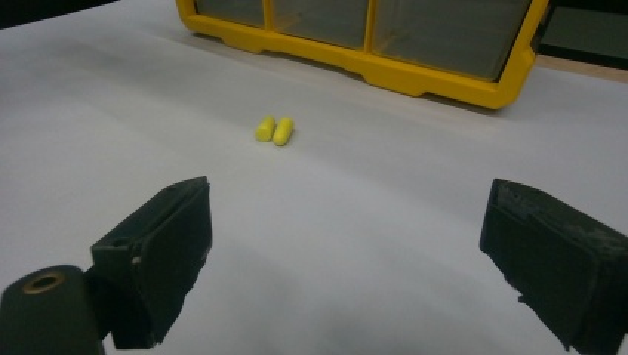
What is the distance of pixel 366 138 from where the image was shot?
254mm

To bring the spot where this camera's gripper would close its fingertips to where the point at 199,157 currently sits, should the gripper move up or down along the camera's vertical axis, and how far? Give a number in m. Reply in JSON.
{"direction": "up", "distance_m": 0.021}

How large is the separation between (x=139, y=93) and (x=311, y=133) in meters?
0.180

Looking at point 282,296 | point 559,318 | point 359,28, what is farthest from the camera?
point 359,28

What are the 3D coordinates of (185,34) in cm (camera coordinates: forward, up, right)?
(42.6, 18.9, -17.0)

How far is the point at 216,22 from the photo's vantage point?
1.253 ft

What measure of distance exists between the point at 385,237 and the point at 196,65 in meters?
0.289

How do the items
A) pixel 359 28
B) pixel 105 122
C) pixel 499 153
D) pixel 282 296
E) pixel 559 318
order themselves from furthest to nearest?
pixel 359 28, pixel 105 122, pixel 499 153, pixel 282 296, pixel 559 318

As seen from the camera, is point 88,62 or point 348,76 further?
point 88,62

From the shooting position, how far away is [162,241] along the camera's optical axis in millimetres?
67

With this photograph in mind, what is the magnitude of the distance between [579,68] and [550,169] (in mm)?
199

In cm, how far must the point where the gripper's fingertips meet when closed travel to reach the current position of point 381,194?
10.3

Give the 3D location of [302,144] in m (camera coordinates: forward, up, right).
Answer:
(0.248, 0.025, -0.008)

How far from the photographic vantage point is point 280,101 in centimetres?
29.7

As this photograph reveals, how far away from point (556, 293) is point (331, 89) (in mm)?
269

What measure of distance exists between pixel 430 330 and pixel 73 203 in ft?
0.728

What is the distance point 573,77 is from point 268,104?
1.018ft

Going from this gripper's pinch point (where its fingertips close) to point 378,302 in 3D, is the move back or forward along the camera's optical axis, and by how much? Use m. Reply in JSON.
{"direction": "forward", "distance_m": 0.044}

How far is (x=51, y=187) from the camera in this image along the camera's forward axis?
216mm

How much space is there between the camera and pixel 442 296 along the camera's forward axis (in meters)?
0.158

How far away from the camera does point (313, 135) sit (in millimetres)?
257

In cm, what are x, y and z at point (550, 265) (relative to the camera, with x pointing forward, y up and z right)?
(7.0, -1.9, 5.2)

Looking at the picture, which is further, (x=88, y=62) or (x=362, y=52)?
(x=88, y=62)

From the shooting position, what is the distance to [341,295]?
0.159 metres

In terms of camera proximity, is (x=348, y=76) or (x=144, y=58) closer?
(x=348, y=76)

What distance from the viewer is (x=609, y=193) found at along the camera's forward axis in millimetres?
208

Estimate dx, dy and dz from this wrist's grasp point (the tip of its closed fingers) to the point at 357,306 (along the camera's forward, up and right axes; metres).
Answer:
(0.042, -0.056, 0.012)
